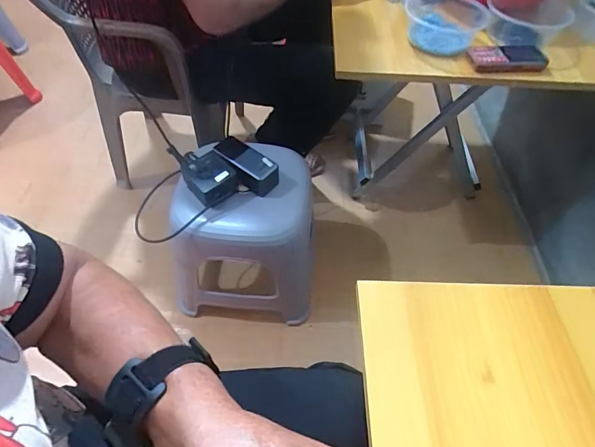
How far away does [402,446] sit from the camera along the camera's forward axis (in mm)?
307

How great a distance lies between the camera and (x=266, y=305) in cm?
82.2

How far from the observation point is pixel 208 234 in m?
0.69

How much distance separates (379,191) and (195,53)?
656 mm

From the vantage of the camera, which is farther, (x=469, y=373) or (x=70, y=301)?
(x=469, y=373)

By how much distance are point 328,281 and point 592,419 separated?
34.30 inches

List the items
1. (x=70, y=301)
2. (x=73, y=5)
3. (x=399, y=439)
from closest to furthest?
(x=70, y=301) → (x=399, y=439) → (x=73, y=5)

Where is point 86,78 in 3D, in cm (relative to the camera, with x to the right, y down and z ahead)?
(-73.3, -50.2, 133.7)

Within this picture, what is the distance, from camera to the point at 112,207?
1127mm

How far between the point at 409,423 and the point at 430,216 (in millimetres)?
868

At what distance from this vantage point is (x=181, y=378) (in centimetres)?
22.7

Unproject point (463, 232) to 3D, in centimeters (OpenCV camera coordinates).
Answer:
(45.8, 2.5, 106.5)

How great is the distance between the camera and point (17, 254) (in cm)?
22.9

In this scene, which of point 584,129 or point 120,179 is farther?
point 120,179

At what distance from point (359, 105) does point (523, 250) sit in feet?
2.29

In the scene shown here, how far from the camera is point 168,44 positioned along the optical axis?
0.72 metres

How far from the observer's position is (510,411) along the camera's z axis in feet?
1.06

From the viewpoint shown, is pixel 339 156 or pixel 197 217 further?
pixel 339 156

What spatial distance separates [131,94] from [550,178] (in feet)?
3.29

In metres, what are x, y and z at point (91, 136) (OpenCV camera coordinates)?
(-0.781, -0.331, 1.462)

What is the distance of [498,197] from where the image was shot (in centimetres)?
104.3

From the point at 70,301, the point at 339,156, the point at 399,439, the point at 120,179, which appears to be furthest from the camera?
the point at 339,156

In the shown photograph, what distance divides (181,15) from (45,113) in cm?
108.7
